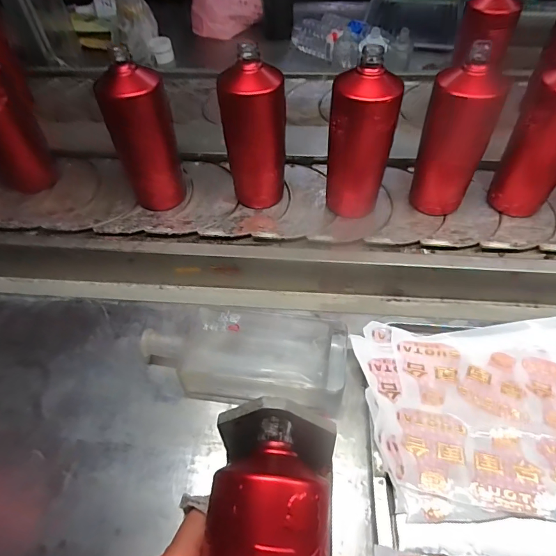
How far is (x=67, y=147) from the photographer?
70.4cm

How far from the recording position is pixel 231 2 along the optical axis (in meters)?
1.085

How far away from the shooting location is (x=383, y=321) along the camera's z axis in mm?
486

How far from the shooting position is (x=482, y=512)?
0.365 metres

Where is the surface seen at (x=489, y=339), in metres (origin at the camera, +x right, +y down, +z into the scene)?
(0.250, 0.073, 0.474)

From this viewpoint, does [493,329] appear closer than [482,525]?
No

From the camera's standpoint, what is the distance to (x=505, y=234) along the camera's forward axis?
55.8 cm

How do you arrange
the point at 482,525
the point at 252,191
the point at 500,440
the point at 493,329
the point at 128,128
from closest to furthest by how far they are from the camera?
the point at 482,525, the point at 500,440, the point at 493,329, the point at 128,128, the point at 252,191

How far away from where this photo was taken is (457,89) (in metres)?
0.475

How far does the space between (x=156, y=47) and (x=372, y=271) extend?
3.031 feet

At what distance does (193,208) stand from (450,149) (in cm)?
38.0

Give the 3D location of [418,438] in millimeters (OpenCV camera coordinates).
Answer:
(141, 162, 404)

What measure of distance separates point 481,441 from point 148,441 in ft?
1.116

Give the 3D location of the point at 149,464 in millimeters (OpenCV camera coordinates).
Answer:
(-130, 188, 405)

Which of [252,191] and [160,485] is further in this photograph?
[252,191]

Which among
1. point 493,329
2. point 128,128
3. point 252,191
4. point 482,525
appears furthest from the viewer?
point 252,191

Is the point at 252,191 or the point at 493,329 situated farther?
the point at 252,191

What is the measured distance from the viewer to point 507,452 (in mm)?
395

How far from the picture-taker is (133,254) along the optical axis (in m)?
0.581

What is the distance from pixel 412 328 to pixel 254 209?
291 millimetres

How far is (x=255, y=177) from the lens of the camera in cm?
57.8

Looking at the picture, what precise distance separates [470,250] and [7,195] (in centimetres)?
75.6

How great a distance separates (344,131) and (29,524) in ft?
1.756
